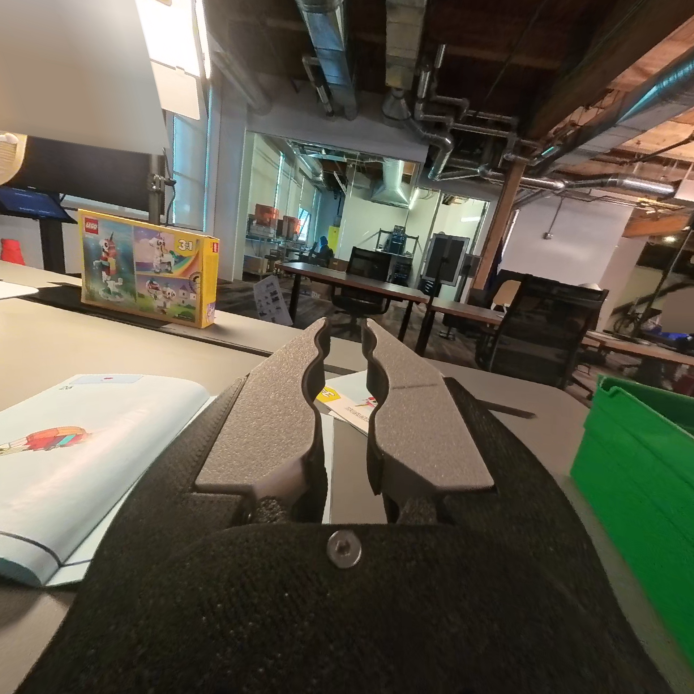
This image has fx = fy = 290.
The open booklet at 75,443 appears at a camera distance of 18.2 centimetres.
In this image, the depth of the table at 56,345 is roughly 32.6 centimetres.
Behind the point at 128,190, at a greater camera distance, sits the point at 633,108, by 93.8 centimetres.
distance from the open booklet at 75,443 to the point at 458,159 is roughly 581.2 centimetres
The table at 56,345 and the point at 633,108 are 430.2 centimetres apart.
The point at 666,564 lies at roughly 17.0 centimetres from the camera.
